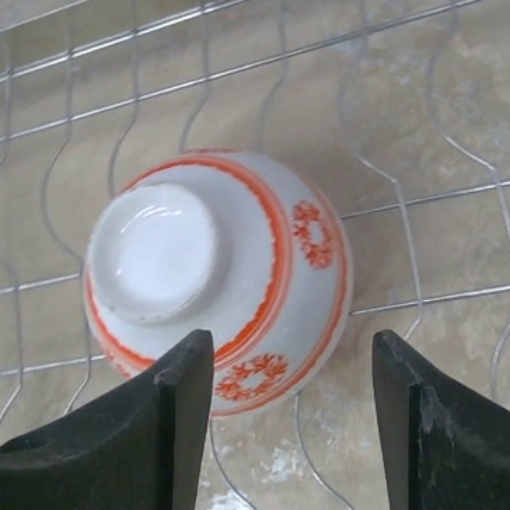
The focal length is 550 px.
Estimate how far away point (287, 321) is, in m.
0.191
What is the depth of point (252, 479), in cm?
26.9
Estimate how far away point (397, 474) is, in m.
0.114
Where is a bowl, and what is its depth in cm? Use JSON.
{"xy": [223, 243], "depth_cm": 18.0}
